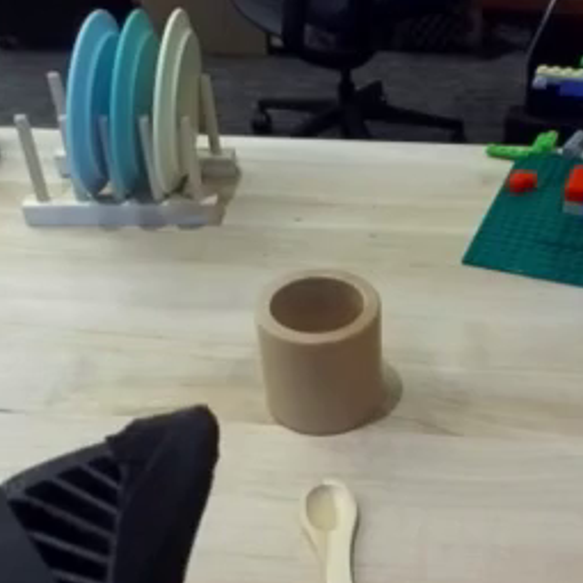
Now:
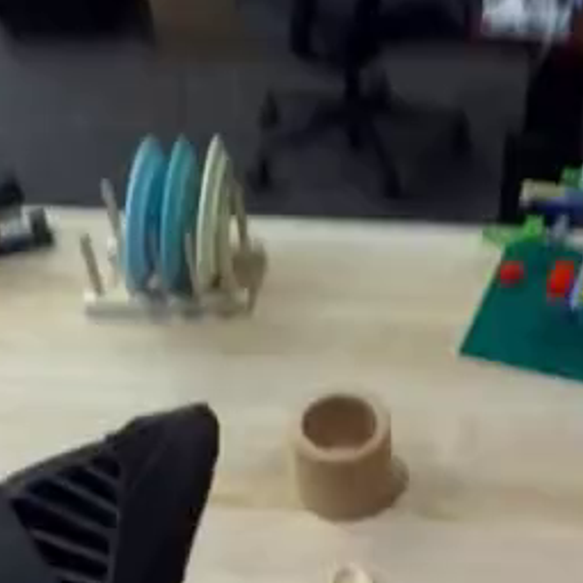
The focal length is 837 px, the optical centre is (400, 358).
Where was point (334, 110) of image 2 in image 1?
[328, 113]
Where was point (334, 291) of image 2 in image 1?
[318, 203]
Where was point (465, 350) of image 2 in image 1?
[470, 261]
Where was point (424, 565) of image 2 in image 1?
[422, 483]
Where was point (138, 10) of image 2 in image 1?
hidden
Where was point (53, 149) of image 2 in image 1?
hidden
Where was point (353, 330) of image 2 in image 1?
[338, 240]
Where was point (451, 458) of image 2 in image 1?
[455, 368]
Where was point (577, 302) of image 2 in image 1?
out of view
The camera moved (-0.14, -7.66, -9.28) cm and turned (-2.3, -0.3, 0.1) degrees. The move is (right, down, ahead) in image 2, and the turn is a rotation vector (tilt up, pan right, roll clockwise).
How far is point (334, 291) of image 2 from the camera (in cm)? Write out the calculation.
Same point in image 1: (318, 203)
Lens distortion: small
With the camera's turn undone = (318, 203) rotated by (2.3, 0.3, -0.1) degrees = (321, 168)
Parallax in y = 168 - 291 = -123 px
Pixels from centre = 168 - 358 = -190 px
Depth = (focal length · move down - pixels from centre · move ahead) / parallax = (837 · (-7.66) - (-190) · (-9.28)) / (-123) = (-6411.42 - 1763.2) / (-123) = -8174.62 / (-123) = 66.5 cm
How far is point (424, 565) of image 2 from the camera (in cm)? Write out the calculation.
Same point in image 1: (422, 483)
Lens distortion: small
With the camera's turn undone = (422, 483) rotated by (2.3, 0.3, -0.1) degrees = (426, 449)
Parallax in y = 449 - 565 = -116 px
Pixels from centre = 449 - 358 = 91 px
Depth = (focal length · move down - pixels from centre · move ahead) / parallax = (837 · (-7.66) - 91 · (-9.28)) / (-116) = (-6411.42 - (-844.48)) / (-116) = -5566.94 / (-116) = 48.0 cm
